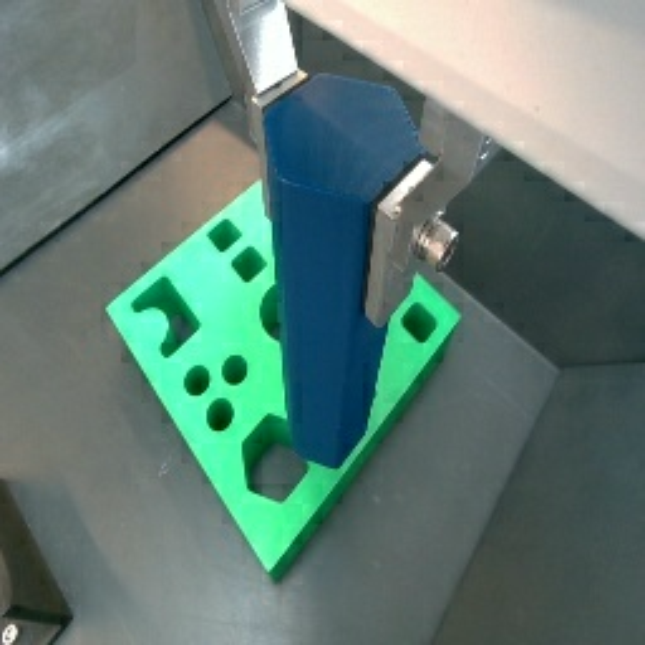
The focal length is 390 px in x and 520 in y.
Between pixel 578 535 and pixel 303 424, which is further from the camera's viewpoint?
pixel 578 535

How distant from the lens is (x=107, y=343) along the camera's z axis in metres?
0.40

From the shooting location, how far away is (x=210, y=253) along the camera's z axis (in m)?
0.38

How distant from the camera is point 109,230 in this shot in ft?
1.51

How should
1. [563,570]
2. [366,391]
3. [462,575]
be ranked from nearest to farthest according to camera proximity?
[366,391]
[563,570]
[462,575]

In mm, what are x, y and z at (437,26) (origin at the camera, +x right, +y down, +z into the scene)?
(24, -43, 76)

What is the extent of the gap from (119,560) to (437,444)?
0.28 m

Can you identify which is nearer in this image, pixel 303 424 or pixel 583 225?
pixel 303 424

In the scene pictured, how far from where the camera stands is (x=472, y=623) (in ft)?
0.92

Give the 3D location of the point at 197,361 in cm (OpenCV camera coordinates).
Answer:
(-10.0, 2.5, 33.3)

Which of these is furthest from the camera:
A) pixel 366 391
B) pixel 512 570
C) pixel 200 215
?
pixel 200 215

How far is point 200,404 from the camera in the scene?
0.32m

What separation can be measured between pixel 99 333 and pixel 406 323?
1.021 ft

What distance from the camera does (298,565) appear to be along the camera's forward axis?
1.033 feet

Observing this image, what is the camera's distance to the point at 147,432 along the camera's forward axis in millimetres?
360

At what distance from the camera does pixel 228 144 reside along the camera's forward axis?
0.52 m

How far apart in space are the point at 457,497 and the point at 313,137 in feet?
0.96

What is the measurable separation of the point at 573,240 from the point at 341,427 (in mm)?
269

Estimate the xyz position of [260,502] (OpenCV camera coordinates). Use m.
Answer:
(-0.040, 0.099, 0.286)

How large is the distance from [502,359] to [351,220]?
0.33 meters

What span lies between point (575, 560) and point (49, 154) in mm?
583

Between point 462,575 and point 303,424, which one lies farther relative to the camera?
point 462,575

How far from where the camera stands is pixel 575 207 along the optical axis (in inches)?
12.69
